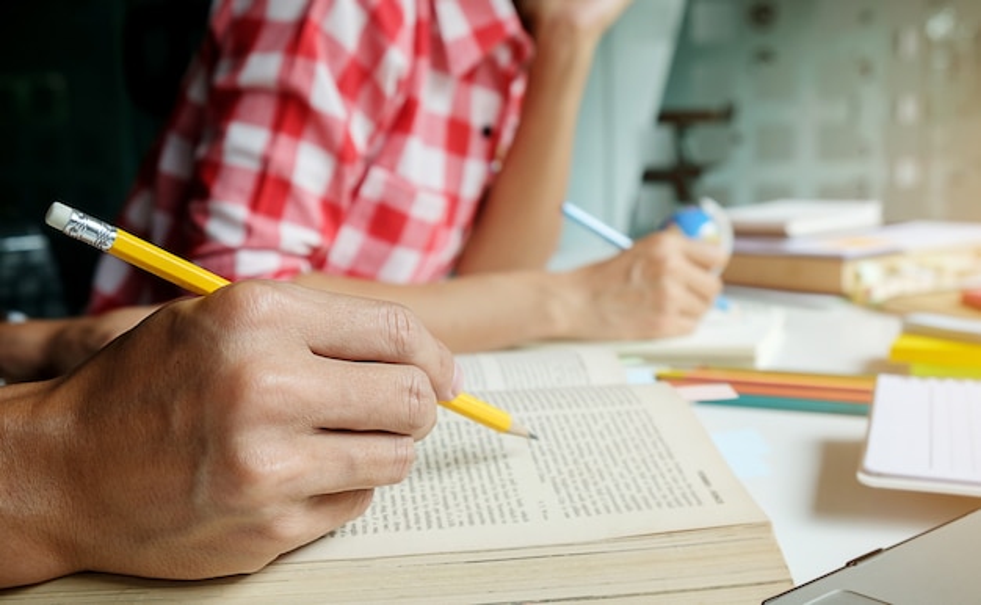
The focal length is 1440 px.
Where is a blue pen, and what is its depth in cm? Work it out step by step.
Pixel: (626, 239)
Edge pixels: (563, 209), (727, 300)
Apparent size = √((727 - 563)² + (300 - 209)²) = 188 px
True size ≈ 12.5 cm
Depth = focal length · true size / apparent size = 1440 · 12.5 / 188 = 95.7 cm
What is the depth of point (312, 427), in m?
0.541
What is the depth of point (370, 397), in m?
0.549
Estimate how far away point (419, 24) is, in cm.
92.3
